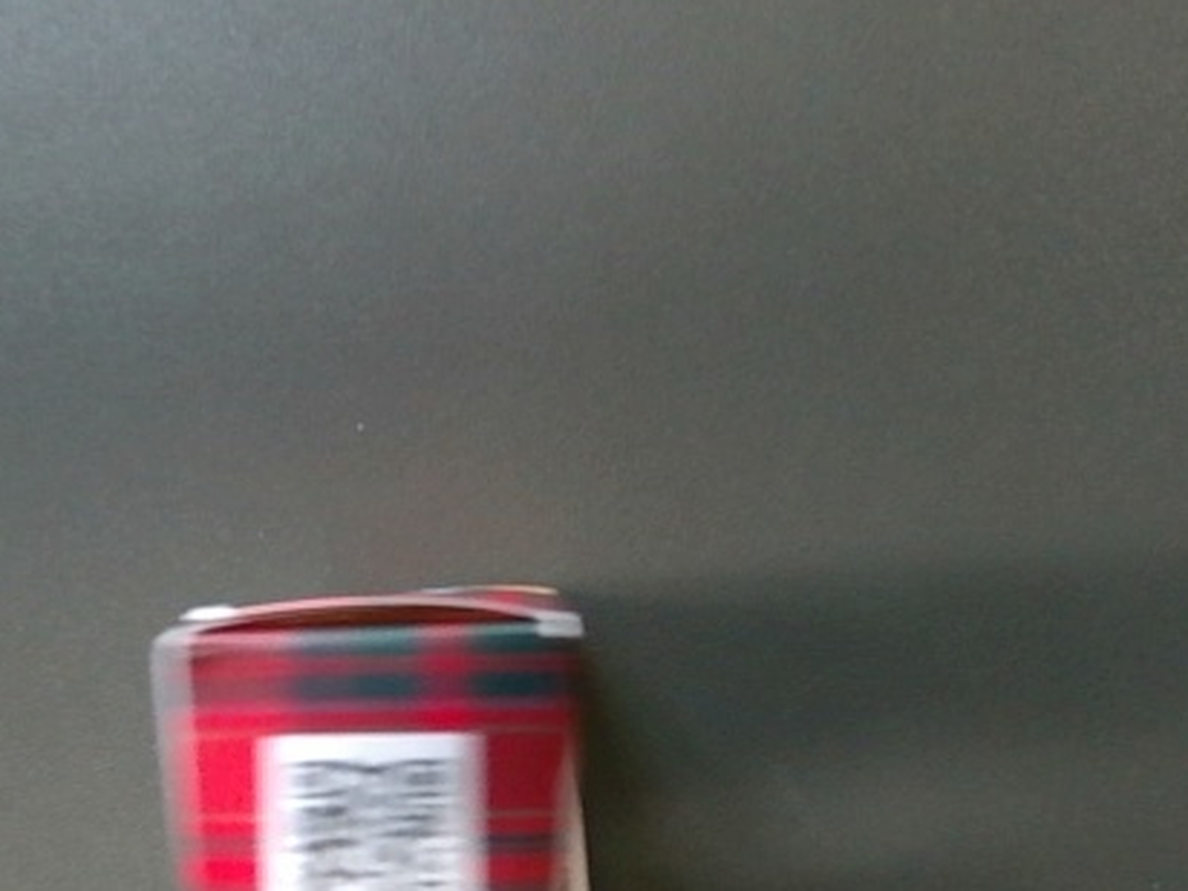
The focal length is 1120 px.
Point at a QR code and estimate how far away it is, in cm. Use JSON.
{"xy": [373, 840], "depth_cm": 11.2}
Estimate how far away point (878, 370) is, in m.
0.209
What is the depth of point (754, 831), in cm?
20.8
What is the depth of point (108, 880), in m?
0.216
